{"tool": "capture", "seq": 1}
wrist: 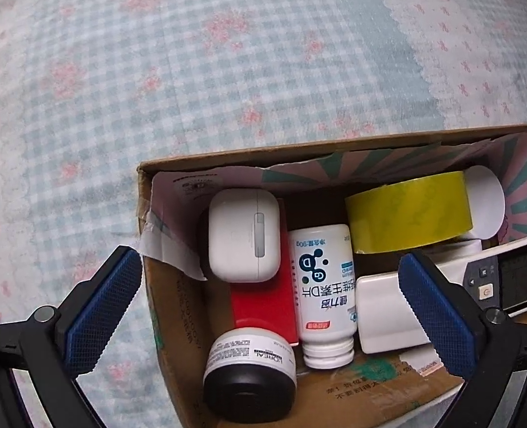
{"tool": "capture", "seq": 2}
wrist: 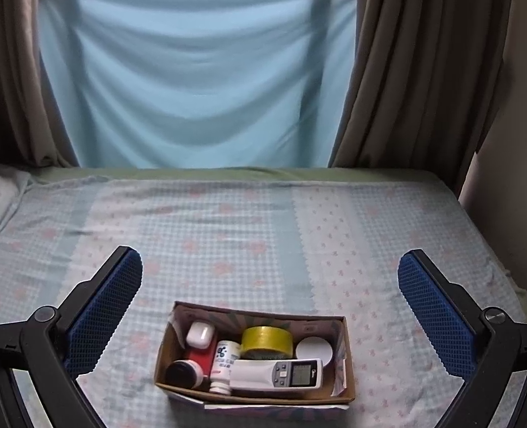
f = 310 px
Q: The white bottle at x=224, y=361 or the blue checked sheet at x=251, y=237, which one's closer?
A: white bottle
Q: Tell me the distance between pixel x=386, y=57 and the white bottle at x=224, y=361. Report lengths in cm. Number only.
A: 95.8
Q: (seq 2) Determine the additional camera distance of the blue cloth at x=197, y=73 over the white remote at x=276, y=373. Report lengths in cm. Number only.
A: 54.7
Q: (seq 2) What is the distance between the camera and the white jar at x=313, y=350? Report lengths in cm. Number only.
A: 55.2
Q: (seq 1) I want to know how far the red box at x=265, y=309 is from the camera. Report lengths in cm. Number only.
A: 20.6
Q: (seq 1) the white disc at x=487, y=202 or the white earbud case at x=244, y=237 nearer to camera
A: white earbud case
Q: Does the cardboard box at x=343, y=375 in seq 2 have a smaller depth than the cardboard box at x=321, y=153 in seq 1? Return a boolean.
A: False
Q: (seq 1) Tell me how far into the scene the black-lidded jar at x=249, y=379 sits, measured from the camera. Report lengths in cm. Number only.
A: 15.3
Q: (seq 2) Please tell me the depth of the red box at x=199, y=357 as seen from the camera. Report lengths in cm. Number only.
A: 53.5
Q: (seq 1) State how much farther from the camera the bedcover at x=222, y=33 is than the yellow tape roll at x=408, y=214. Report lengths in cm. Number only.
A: 8.5
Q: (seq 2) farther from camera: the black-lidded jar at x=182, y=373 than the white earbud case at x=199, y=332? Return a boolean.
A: False
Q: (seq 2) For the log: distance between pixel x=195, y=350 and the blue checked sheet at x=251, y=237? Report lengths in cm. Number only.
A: 36.3
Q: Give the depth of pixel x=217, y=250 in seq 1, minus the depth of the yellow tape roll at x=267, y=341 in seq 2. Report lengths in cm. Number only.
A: -33.5
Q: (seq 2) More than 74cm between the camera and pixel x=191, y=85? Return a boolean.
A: True
